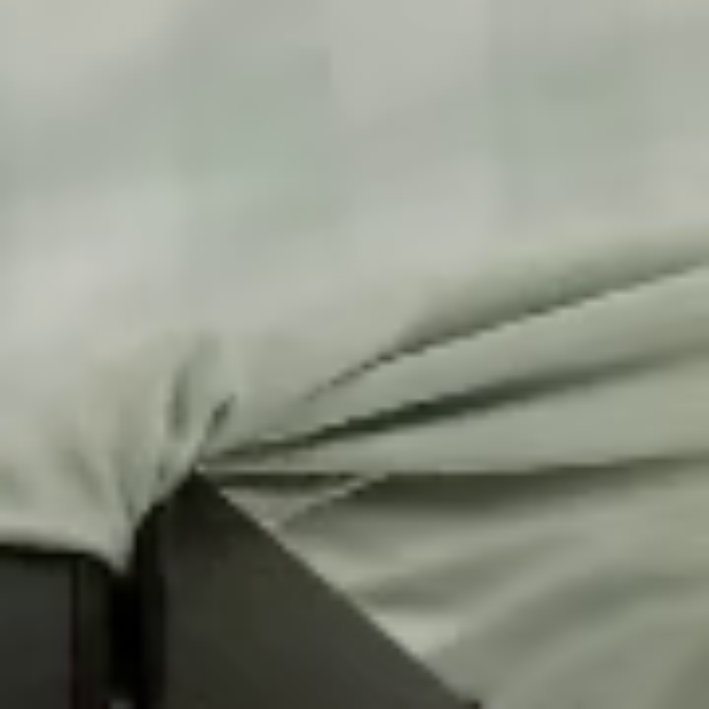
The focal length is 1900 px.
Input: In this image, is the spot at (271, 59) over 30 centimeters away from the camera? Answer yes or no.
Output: yes
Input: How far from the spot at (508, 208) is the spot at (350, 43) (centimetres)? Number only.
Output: 5.4
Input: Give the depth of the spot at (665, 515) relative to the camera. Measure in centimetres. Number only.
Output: 45.4
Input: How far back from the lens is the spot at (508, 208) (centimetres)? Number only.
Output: 44.8
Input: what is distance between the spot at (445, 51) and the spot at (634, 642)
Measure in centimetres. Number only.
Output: 14.3
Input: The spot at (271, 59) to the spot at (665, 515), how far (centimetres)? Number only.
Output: 14.0
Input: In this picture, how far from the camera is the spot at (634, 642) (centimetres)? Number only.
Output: 45.1
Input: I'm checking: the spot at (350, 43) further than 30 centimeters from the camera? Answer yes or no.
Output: yes
